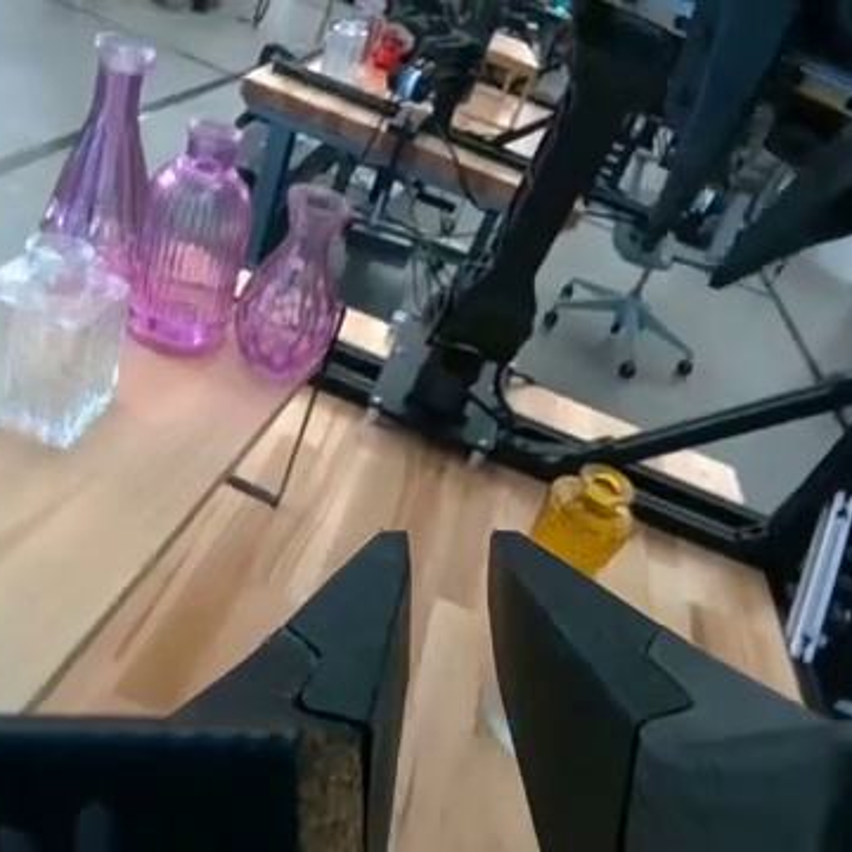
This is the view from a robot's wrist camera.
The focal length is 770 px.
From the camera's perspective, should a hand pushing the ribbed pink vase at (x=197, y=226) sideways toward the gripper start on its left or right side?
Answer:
left
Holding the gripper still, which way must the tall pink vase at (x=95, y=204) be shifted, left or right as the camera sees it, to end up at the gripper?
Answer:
right
